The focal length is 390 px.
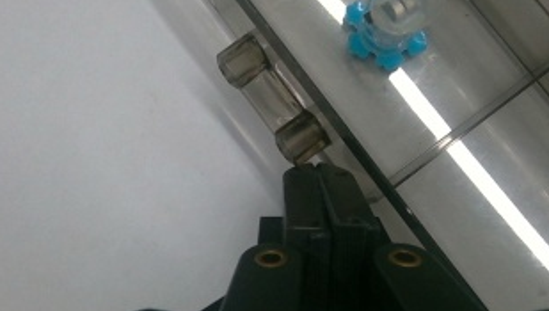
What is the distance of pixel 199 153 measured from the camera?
112 mm

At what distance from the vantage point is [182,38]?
11.8cm

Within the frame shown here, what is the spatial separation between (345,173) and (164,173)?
0.174 feet

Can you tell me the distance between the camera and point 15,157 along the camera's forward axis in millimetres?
109

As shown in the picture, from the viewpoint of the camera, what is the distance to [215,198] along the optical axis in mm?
110

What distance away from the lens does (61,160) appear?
0.11m

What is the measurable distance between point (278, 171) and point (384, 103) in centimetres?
3.8

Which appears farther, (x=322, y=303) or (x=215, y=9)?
(x=215, y=9)

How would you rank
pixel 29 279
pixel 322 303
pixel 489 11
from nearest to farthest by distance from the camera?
pixel 322 303, pixel 29 279, pixel 489 11

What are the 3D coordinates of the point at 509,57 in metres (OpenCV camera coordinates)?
(0.073, -0.031, 0.122)

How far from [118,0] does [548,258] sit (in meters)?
0.15

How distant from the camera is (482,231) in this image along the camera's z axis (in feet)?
0.37

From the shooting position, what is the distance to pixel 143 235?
0.11 meters

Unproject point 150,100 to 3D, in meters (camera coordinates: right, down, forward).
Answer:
(-0.037, -0.016, 0.114)

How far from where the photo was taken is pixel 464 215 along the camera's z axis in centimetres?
11.3

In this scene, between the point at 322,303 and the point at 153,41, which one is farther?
the point at 153,41

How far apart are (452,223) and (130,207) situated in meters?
0.09

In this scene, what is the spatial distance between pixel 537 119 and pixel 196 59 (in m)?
0.11

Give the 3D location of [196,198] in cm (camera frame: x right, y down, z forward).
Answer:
(-2.2, 1.2, 11.0)

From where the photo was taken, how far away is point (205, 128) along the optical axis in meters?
0.11

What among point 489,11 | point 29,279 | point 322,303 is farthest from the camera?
point 489,11

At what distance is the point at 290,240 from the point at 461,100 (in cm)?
7.9
